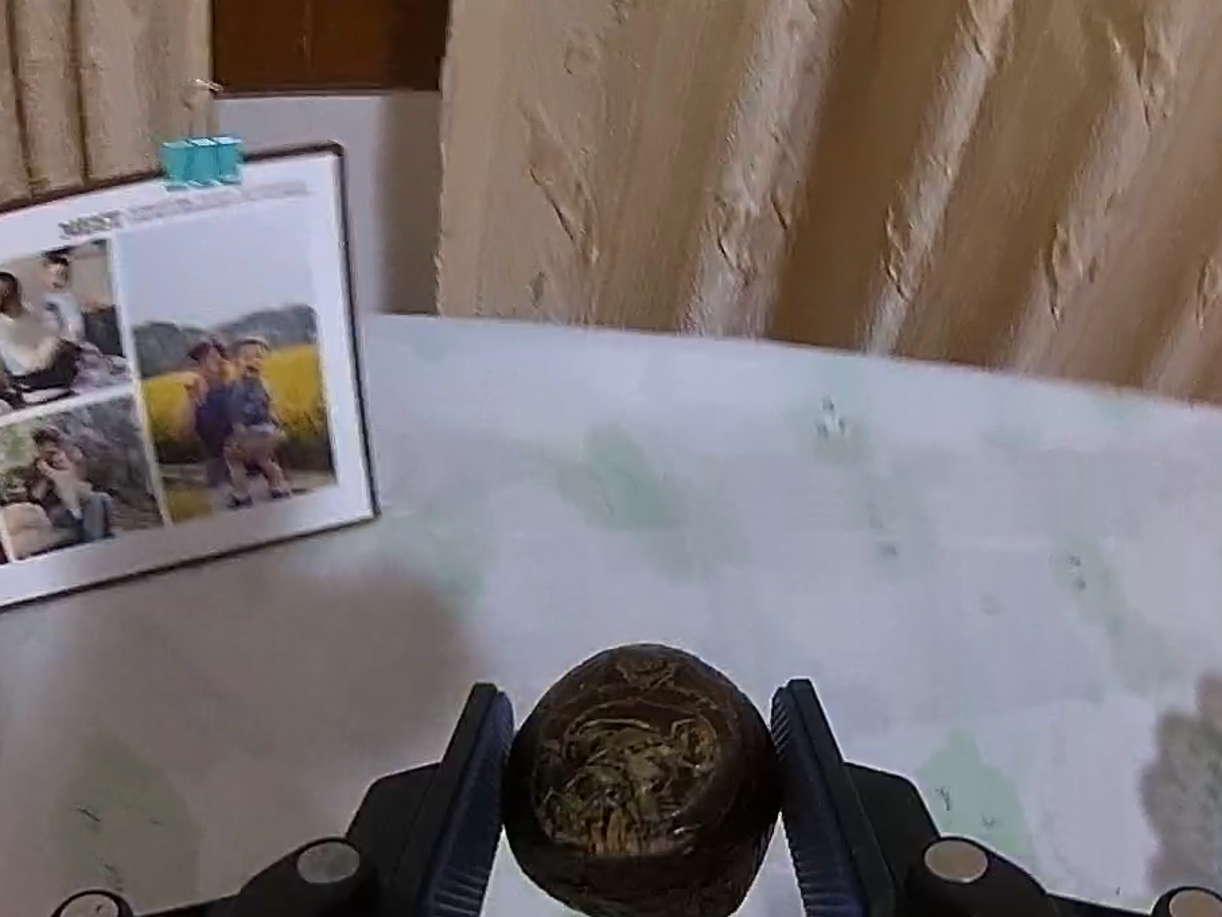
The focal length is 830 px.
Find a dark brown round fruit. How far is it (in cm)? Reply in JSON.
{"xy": [641, 791], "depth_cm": 10.3}
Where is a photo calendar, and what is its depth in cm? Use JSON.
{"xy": [19, 400], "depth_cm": 22.3}
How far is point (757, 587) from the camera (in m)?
0.32
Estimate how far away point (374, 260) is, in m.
0.66
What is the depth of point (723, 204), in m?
0.53
